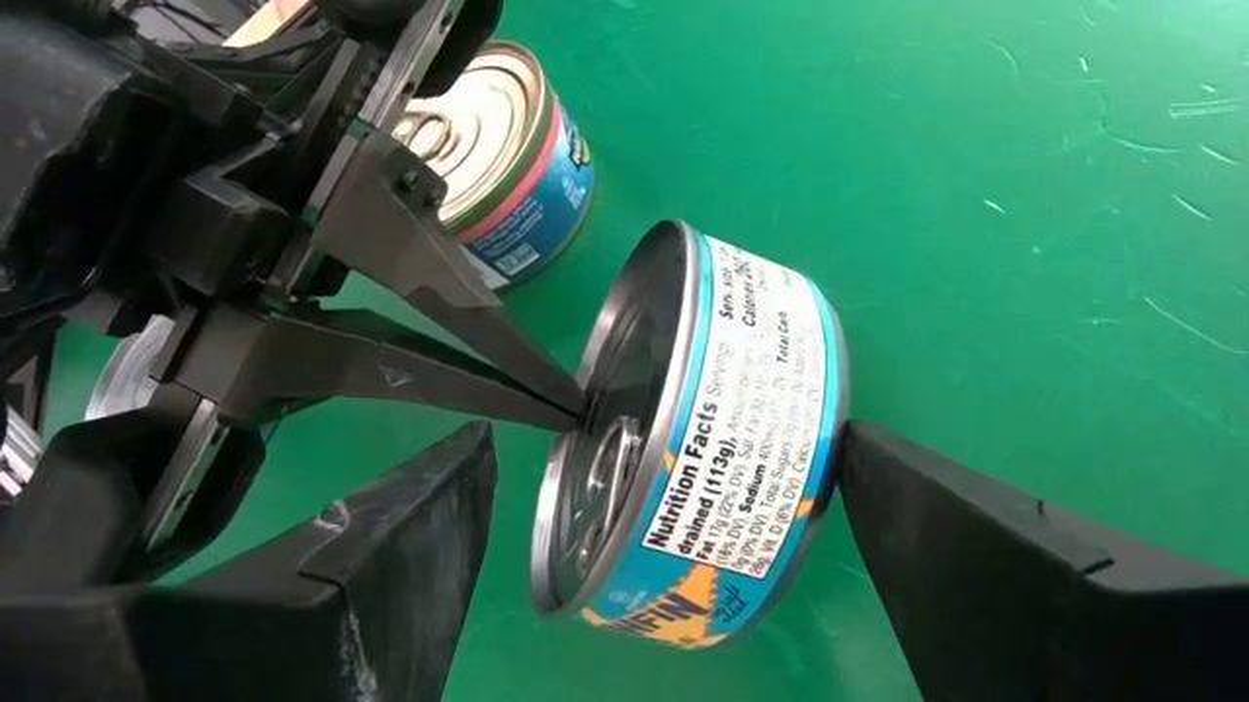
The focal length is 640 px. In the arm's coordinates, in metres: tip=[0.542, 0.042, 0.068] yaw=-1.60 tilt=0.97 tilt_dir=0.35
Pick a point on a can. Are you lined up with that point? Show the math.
Can: at (687, 480)
Where the gripper would land if it went straight down: (682, 454)
Offset right in the image ≈ 0.001 m
Offset up in the image ≈ -0.005 m
Image right, in the arm's axes = (cos(yaw), sin(yaw)) = (cos(-1.60), sin(-1.60)) = (-0.029, -1.000)
Image up, in the arm's axes = (-sin(yaw), cos(yaw)) = (1.000, -0.029)
Move = offset right × image right + offset up × image up = 0.001 × (-0.029, -1.000) + (-0.005) × (1.000, -0.029) = (-0.005, -0.001) m
New position = tip + move = (0.542, 0.042) + (-0.005, -0.001) = (0.537, 0.041) m
Length of the move = √((-0.005)² + (-0.001)²) = 0.005 m
Lined up (within 0.02 m)? 0.005 < 0.02, so yes
